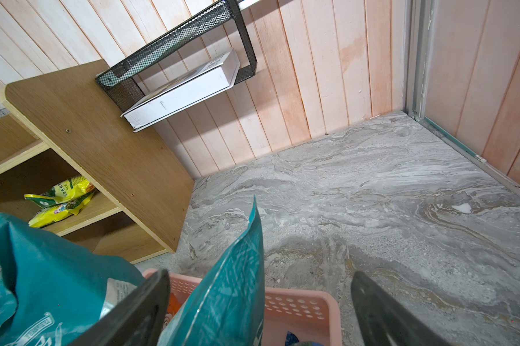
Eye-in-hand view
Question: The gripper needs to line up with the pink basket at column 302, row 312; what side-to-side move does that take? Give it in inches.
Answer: right: 2.2 inches

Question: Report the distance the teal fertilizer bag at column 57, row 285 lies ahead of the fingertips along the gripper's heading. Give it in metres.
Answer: 0.051 metres

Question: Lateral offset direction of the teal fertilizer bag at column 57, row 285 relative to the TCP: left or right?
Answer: left

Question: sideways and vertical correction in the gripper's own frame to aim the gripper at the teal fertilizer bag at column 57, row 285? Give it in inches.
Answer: left: 7.3 inches / down: 3.1 inches

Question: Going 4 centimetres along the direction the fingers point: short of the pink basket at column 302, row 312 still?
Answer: yes

